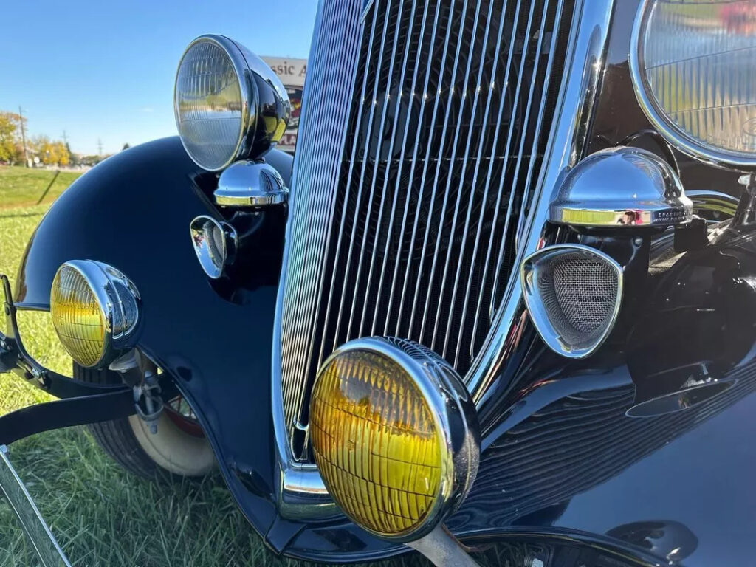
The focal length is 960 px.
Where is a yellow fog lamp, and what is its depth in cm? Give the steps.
Position in the image: (394, 435)
Endpoints: (367, 339), (421, 537)
Size in the image = sqrt((421 - 367)^2 + (537 - 339)^2) = 205 px
True size: about 17.4 cm
Depth = focal length * true size / size in the image = 960 * 17.4 / 205 = 81.5 cm
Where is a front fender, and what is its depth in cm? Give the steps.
Position in the image: (176, 297)
Endpoints: (100, 164), (272, 521)
Size in the image = sqrt((272 - 100)^2 + (521 - 164)^2) = 396 px
True size: about 47.9 cm
Depth = focal length * true size / size in the image = 960 * 47.9 / 396 = 116.1 cm
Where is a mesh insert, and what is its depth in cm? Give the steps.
Position in the image: (579, 294)
Endpoints: (573, 252), (585, 342)
Size in the image = sqrt((585 - 573)^2 + (342 - 252)^2) = 91 px
True size: about 8.3 cm
Depth = focal length * true size / size in the image = 960 * 8.3 / 91 = 87.6 cm
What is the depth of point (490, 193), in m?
0.971
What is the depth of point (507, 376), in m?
0.949
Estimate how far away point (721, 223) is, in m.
0.975
